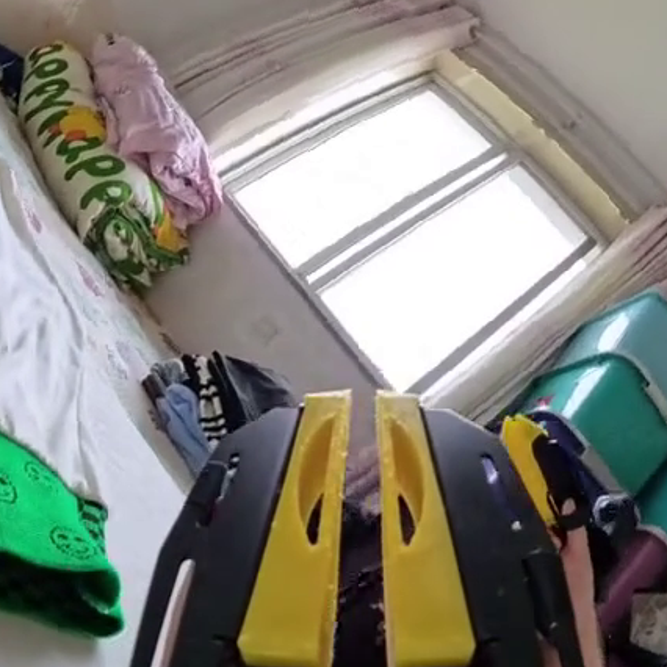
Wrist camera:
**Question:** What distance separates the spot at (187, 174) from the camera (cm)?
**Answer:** Around 161.6 cm.

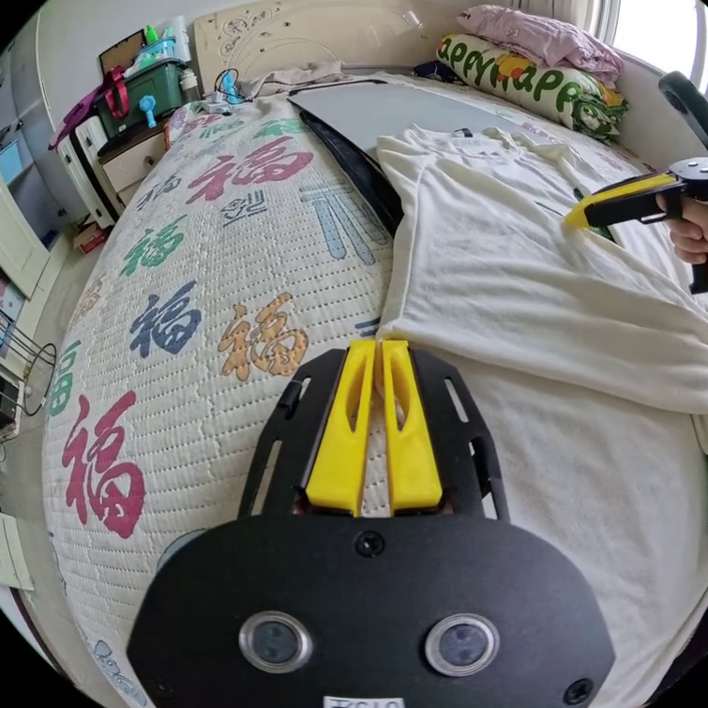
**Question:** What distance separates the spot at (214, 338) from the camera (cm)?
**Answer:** Around 20.8 cm.

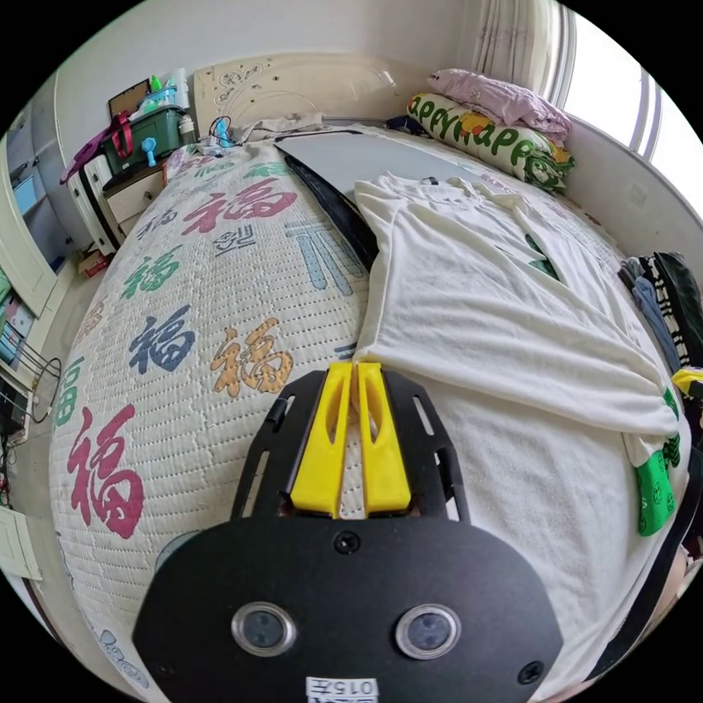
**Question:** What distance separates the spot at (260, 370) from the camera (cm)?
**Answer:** Around 18.6 cm.

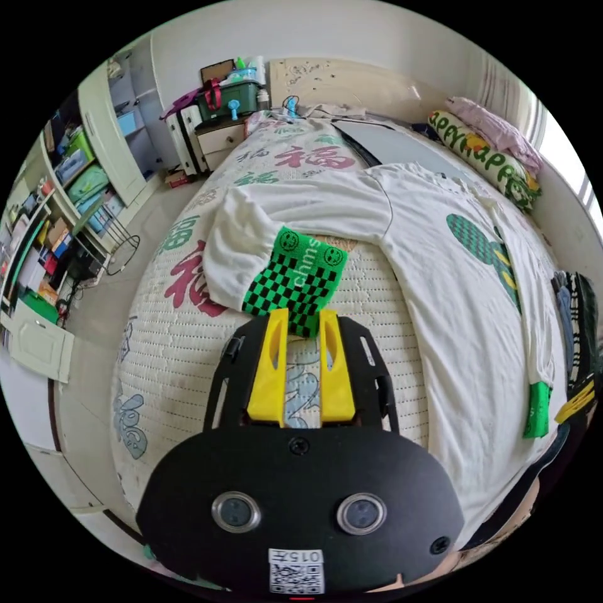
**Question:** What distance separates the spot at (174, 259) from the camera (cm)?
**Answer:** Around 25.0 cm.

